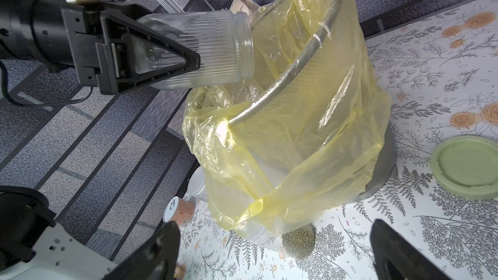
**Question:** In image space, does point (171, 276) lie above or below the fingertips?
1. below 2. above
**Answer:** 1

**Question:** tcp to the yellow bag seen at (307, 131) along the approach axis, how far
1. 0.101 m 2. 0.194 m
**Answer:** 1

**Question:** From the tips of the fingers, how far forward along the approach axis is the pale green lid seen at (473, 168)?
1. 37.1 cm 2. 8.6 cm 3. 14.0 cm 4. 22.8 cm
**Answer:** 3

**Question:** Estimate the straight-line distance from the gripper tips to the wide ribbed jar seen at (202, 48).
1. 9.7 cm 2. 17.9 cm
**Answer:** 2

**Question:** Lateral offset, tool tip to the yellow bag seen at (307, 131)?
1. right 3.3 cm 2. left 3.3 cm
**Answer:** 1

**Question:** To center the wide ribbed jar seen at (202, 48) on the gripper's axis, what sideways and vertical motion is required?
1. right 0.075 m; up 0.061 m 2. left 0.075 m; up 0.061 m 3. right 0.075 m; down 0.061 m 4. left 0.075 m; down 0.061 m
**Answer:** 2

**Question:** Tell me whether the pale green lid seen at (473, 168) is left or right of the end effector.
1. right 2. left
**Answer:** 1

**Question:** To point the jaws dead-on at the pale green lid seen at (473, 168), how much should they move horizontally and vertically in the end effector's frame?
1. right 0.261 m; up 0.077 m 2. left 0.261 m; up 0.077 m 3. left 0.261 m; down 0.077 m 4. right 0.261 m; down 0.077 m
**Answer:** 4

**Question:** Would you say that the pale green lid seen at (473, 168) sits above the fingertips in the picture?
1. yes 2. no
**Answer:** 1

